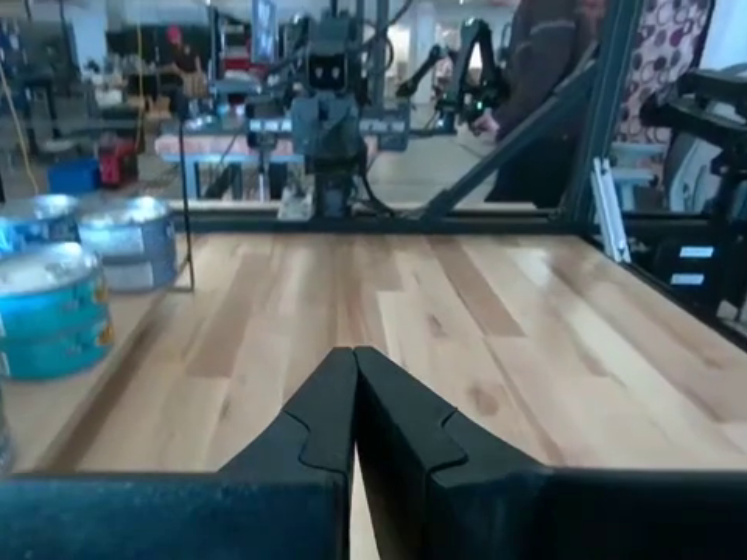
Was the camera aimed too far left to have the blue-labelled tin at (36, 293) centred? no
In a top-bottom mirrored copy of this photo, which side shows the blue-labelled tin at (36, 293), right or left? left
